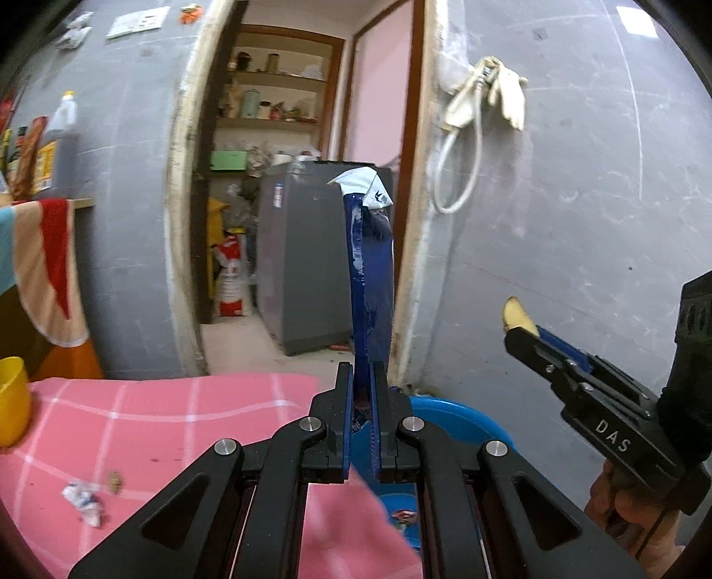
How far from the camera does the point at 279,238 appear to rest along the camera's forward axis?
3.543 ft

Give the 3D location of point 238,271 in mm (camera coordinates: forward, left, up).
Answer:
(1474, 688, 169)

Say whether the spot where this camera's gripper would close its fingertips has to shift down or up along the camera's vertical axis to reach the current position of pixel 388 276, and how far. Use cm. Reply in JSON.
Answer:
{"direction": "up", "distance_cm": 4.6}

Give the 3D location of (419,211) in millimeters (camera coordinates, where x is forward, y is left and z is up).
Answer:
(828, -200, 283)

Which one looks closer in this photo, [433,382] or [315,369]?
[433,382]

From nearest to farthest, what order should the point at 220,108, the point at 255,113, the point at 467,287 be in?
the point at 467,287
the point at 220,108
the point at 255,113

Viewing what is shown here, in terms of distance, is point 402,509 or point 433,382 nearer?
point 402,509

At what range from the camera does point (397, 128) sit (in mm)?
1120

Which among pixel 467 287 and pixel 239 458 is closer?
pixel 239 458

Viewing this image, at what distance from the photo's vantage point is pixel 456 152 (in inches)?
30.63

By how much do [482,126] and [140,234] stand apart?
3.341ft

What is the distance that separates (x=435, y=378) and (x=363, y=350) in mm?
992

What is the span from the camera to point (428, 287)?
0.94 meters

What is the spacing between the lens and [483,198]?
74.3 cm

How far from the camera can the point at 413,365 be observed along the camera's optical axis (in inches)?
41.37

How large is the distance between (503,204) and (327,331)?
3.050 ft

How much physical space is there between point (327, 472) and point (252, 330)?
1.47m

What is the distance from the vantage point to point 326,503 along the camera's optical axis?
0.17 m

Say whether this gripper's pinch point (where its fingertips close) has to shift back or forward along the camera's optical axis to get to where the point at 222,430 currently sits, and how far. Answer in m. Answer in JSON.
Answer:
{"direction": "forward", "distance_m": 0.102}

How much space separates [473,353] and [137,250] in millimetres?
1013

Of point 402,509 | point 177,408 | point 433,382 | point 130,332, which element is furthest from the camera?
point 433,382

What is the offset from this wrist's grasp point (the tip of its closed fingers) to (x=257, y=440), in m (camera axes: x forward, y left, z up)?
(0.095, 0.096, -0.100)

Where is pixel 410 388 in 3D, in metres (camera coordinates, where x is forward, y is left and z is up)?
(1.077, -0.221, -0.366)

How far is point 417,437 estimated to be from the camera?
7.1cm

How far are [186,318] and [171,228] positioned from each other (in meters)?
0.24

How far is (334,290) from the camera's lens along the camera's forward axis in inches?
48.01

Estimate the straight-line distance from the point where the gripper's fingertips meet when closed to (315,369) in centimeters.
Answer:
109.1
